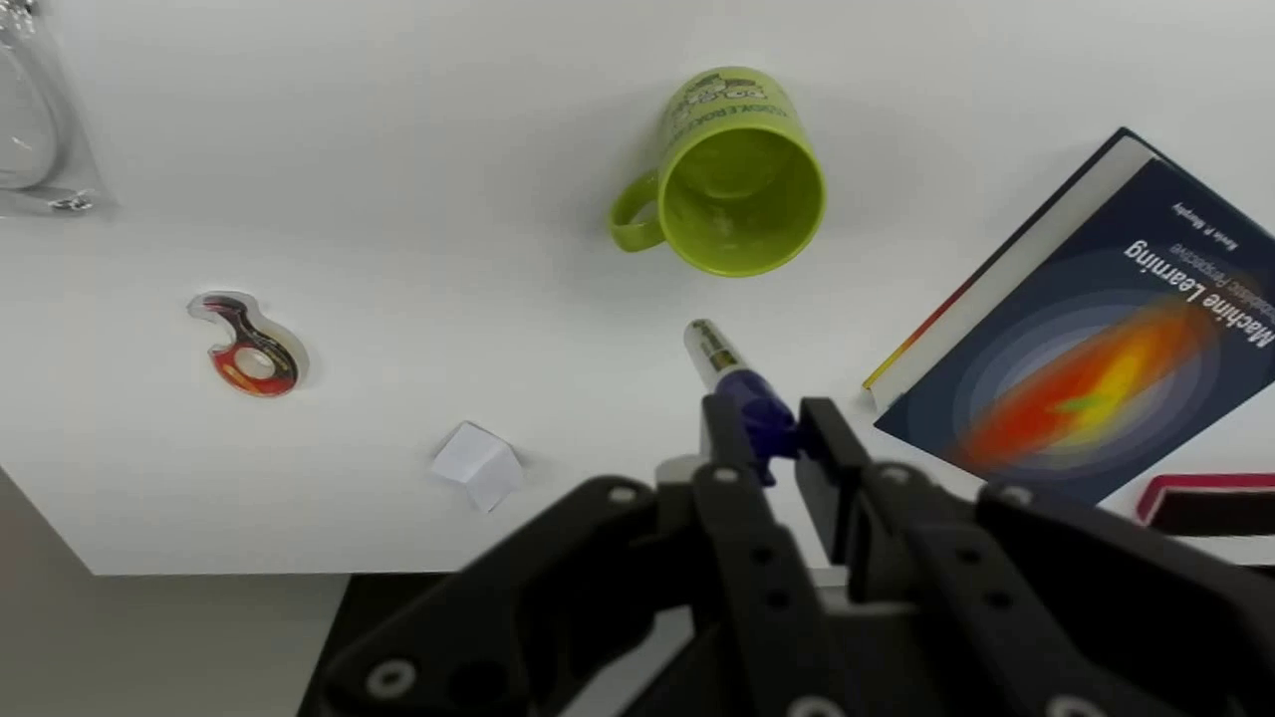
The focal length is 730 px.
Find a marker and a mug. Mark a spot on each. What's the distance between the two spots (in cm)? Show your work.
Marker: pixel (750, 386), depth ~ 18.9 cm
Mug: pixel (732, 187), depth ~ 46.0 cm
Difference across the image ~ 12.0 cm
Depth difference = 46.0 - 18.9 = 27.1 cm
Total distance = sqrt(difference across the image**2 + depth difference**2) = sqrt(12.0**2 + 27.1**2) = 29.6 cm
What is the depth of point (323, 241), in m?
0.504
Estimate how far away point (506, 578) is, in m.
0.100
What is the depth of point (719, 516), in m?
0.115
